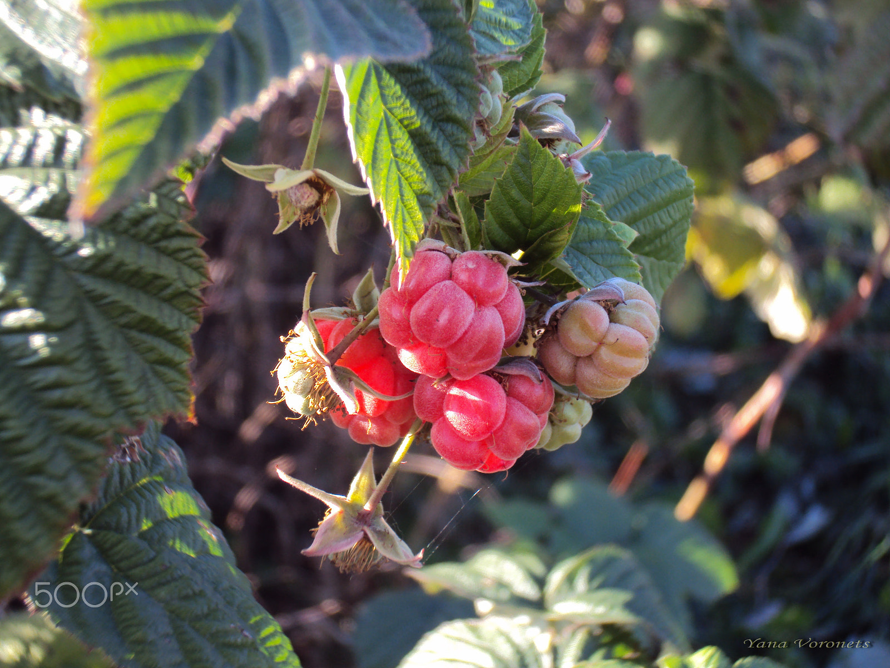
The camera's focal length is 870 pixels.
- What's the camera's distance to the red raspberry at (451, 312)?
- 9.8 centimetres
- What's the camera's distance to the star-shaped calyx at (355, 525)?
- 11.4 centimetres
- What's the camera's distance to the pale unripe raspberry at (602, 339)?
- 10.3 centimetres
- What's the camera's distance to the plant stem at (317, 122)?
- 10.5 centimetres
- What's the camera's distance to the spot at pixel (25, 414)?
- 8.7 centimetres
